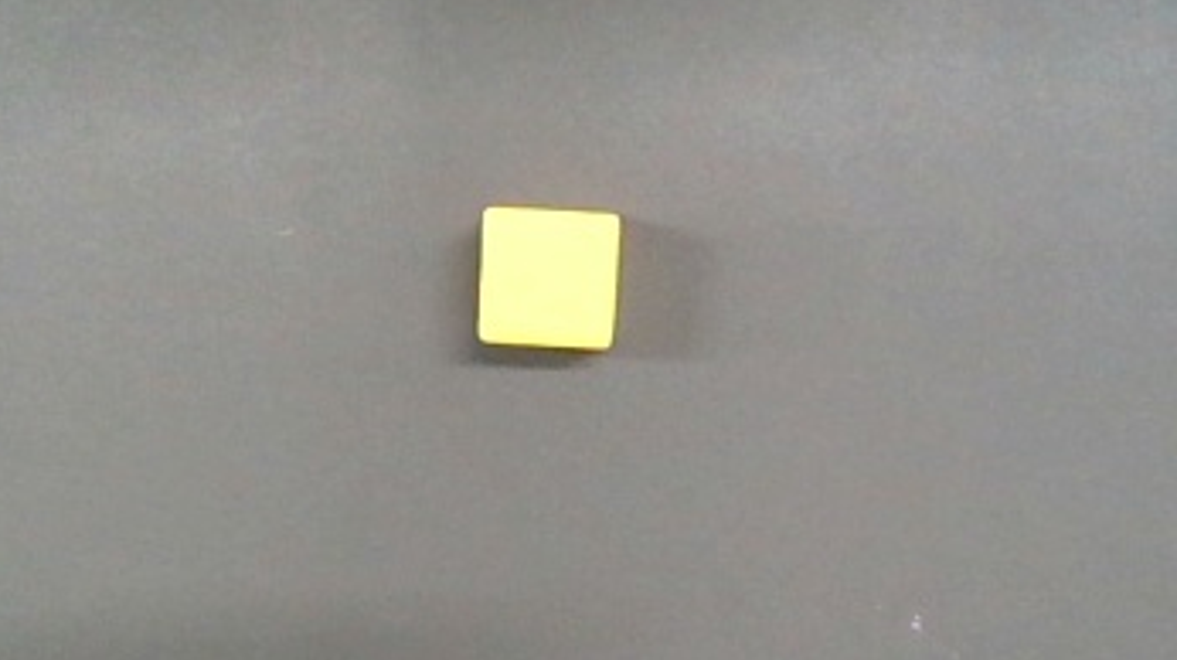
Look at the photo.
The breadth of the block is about 5.1 cm.
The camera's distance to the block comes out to 49.2 cm.
